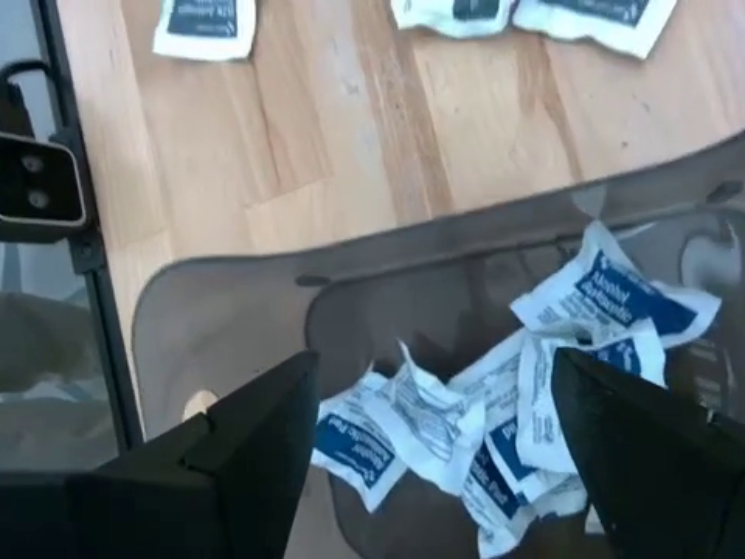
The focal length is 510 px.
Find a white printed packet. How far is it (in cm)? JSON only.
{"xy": [623, 24], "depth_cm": 16.9}
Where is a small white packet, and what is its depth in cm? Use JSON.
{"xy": [430, 418], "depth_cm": 17.0}
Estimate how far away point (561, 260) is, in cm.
17.7
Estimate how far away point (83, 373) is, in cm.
86.4
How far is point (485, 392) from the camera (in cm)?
16.6
